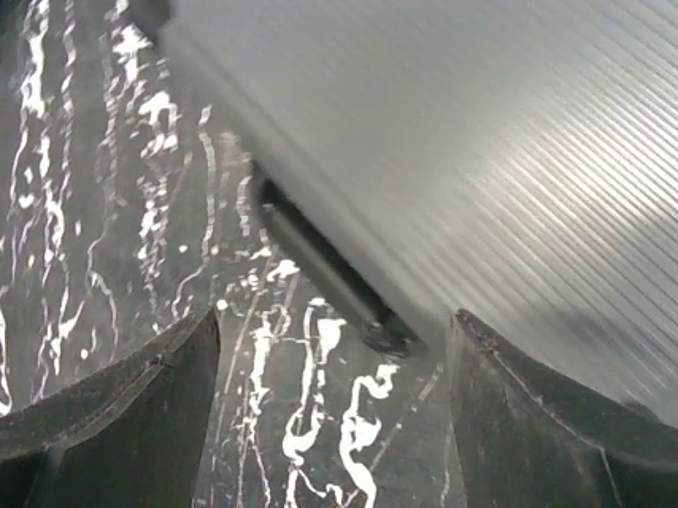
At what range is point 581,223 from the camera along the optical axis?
0.221 m

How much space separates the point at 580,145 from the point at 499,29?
0.053 meters

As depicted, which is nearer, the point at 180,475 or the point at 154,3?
the point at 180,475

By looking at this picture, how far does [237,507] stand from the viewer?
0.413 meters

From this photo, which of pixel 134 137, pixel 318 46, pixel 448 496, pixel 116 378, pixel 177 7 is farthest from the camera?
pixel 134 137

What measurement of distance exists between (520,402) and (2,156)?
52.3cm

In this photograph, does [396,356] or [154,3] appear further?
[396,356]

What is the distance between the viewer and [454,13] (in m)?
0.238

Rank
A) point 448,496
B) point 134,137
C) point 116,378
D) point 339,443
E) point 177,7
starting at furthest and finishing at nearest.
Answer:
point 134,137 → point 339,443 → point 448,496 → point 177,7 → point 116,378

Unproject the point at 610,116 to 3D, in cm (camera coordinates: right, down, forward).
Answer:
(9.5, -4.8, 21.5)

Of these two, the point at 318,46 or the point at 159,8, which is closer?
the point at 318,46

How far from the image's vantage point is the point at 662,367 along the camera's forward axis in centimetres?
21.1

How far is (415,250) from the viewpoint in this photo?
0.249 metres

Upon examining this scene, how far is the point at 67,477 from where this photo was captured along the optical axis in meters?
0.068

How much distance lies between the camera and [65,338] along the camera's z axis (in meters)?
0.480

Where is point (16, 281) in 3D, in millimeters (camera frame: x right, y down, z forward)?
(-262, 23, 502)

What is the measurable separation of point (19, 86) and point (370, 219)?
37.8 centimetres

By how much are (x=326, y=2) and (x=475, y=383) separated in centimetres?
19.7

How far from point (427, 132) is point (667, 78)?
0.279 feet

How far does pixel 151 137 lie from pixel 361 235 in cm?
23.7

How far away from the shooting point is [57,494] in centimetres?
6.6

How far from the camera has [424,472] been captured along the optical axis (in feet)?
1.164

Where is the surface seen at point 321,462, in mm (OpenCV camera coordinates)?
(-11, 128, 384)
